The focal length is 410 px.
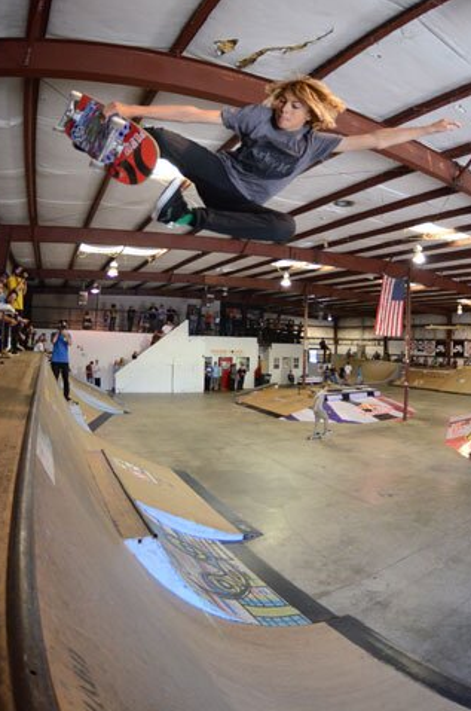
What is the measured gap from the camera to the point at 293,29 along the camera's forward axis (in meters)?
3.24

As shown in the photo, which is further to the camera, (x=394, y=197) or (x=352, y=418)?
(x=352, y=418)

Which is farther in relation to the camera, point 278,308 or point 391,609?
point 278,308

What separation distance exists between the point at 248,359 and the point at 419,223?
12.5m

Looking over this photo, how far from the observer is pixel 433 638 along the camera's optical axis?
9.84 ft

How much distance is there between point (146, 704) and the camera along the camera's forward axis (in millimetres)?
960

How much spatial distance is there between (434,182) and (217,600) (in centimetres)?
660

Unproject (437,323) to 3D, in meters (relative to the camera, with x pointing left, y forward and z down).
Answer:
(-13.78, 27.26, -2.23)

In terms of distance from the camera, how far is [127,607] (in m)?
1.52

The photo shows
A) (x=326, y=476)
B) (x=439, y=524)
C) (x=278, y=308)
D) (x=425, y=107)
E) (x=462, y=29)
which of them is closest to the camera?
(x=462, y=29)

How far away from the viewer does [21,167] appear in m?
6.55

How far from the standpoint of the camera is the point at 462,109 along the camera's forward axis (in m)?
4.21

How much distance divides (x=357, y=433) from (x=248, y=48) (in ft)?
28.9

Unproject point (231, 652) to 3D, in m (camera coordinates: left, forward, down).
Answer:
(0.02, 2.21, 1.50)

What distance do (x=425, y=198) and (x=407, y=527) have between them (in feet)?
17.9

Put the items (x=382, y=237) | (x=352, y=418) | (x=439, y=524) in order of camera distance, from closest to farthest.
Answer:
(x=439, y=524)
(x=382, y=237)
(x=352, y=418)

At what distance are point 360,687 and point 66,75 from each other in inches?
197

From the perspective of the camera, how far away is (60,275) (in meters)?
16.4

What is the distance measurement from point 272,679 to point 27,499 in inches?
64.2

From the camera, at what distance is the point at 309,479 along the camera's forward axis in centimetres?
654

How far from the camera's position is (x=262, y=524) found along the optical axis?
4.92m

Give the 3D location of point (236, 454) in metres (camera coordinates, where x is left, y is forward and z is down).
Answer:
(-0.05, 8.00, 1.85)

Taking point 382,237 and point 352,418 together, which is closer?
point 382,237
